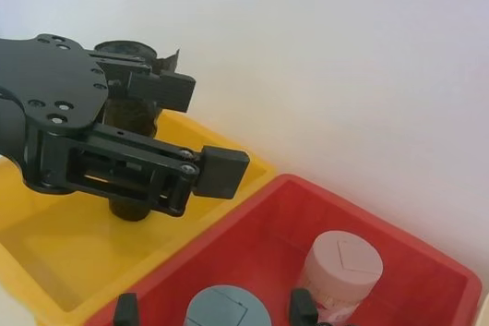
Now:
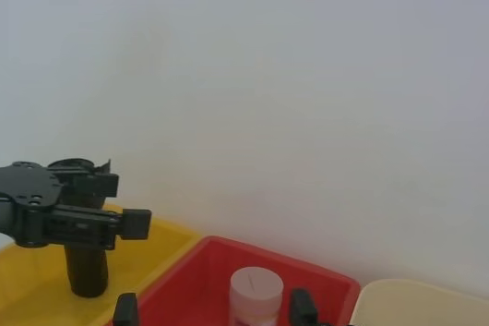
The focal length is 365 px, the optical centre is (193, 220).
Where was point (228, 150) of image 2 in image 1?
[342, 60]
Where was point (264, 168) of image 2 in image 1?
[388, 96]
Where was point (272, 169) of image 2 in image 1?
[401, 99]
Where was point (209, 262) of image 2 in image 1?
[280, 206]
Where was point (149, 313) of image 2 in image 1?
[200, 265]
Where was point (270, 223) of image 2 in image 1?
[372, 171]
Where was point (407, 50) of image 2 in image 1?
out of view
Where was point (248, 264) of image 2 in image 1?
[332, 221]
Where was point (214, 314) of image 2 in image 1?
[274, 271]
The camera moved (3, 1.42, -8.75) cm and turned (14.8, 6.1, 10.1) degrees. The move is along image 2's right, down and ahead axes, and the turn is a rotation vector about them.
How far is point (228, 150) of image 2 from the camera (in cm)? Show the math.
Same point in image 1: (342, 60)
Lens distortion: small
With the camera's turn undone = (342, 60) rotated by (-14.8, -6.1, -10.1) degrees = (270, 149)
Shift in x = 270 − 228 = 42 px
Pixels from centre = 270 − 193 = 77 px
Depth = (focal length × move right − pixels from centre × move ahead) / shift = (365 × 3 − 77 × (-8.75)) / 42 = (1095 − (-673.75)) / 42 = 1768.75 / 42 = 42.1 cm
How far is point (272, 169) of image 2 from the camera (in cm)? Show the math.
Same point in image 1: (401, 99)
Lens distortion: small
With the camera's turn undone = (401, 99) rotated by (-14.8, -6.1, -10.1) degrees = (329, 173)
Shift in x = 329 − 272 = 57 px
Pixels from centre = 329 − 193 = 136 px
Depth = (focal length × move right − pixels from centre × move ahead) / shift = (365 × 3 − 136 × (-8.75)) / 57 = (1095 − (-1190)) / 57 = 2285 / 57 = 40.1 cm
